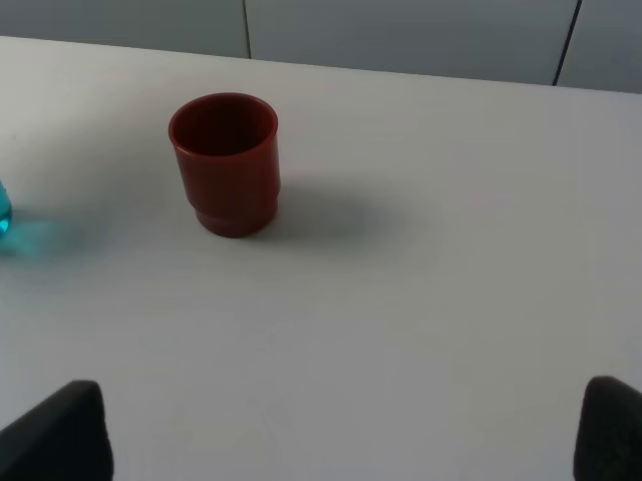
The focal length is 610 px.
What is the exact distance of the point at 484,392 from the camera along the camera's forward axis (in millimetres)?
387

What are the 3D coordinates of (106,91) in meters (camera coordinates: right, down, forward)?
(-0.203, -0.140, 0.577)

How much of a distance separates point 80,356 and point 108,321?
1.14 inches

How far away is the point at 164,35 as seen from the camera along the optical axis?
29.96 inches

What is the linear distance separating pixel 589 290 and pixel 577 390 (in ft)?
0.305

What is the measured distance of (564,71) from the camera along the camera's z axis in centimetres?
71.2

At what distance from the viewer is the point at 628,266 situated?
1.482ft

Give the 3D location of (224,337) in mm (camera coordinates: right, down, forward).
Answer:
(-66, 64, 406)

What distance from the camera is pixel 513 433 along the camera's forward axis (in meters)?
0.354

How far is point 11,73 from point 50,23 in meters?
0.211

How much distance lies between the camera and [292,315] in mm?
418

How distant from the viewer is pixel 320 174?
0.505 metres

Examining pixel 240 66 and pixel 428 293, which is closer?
pixel 428 293

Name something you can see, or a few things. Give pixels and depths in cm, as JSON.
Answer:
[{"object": "red cup", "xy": [226, 165], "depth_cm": 39.6}]

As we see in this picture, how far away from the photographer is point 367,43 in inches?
28.23

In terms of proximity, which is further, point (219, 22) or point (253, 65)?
point (219, 22)

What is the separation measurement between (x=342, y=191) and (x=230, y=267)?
0.113 metres

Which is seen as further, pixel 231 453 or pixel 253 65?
pixel 253 65
